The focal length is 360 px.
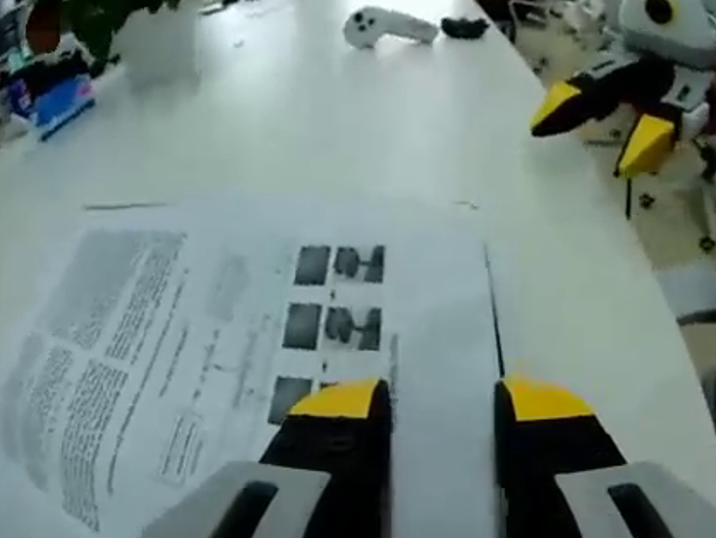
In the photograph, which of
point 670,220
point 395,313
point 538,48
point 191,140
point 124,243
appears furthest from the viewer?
point 538,48

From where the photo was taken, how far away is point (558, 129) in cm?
19.4

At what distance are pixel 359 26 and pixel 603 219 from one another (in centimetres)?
41.4

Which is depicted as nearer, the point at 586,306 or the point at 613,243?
the point at 586,306

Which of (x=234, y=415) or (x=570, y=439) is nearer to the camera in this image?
(x=570, y=439)

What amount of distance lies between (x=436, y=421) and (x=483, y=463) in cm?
2.1

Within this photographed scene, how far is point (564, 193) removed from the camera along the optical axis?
0.199m

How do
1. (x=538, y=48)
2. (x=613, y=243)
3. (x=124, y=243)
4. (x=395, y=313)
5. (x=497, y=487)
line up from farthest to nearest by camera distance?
(x=538, y=48)
(x=124, y=243)
(x=613, y=243)
(x=395, y=313)
(x=497, y=487)

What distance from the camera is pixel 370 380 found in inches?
5.01

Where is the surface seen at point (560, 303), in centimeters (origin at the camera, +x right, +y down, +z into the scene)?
(9.3, 1.8, 15.0)

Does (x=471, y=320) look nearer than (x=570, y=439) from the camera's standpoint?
No

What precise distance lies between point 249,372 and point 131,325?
75mm

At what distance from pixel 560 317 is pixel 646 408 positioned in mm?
60

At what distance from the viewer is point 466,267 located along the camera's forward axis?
15.6 centimetres

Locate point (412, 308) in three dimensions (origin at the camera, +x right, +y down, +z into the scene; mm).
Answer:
(22, 16, 146)

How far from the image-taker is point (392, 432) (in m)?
0.113

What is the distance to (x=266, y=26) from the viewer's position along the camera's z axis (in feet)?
2.150

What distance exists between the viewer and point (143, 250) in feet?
0.628

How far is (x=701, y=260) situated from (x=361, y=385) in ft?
5.169

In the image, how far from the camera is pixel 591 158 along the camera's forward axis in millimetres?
222

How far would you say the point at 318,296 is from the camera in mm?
155

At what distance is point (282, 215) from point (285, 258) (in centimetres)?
3.2

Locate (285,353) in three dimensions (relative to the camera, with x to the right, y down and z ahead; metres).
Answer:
(-0.029, 0.033, 0.139)
